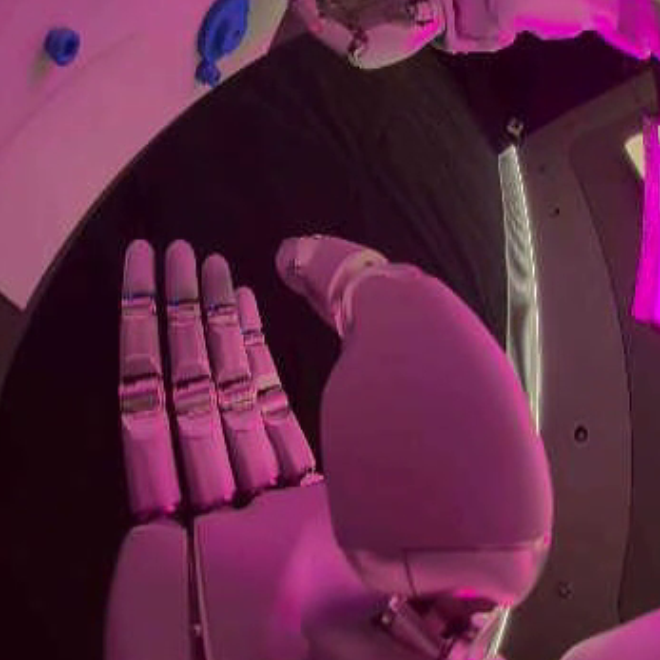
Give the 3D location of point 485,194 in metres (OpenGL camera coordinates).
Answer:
(1.309, 0.909, -1.822)

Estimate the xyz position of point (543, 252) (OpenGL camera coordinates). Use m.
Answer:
(1.812, 0.536, -1.714)

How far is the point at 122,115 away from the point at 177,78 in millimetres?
66

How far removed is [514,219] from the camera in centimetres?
206.9

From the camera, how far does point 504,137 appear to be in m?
2.282

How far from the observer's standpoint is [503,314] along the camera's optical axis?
179.6 centimetres

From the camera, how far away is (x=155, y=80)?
0.137 meters

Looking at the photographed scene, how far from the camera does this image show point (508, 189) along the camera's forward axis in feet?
7.250

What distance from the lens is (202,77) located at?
0.185 meters

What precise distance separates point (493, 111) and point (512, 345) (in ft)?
6.888

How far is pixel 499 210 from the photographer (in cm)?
208.1

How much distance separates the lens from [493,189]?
2036mm

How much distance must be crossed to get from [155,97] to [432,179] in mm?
1321

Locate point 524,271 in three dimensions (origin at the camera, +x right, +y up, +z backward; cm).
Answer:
(169.3, 41.6, -185.6)

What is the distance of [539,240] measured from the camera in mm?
1772
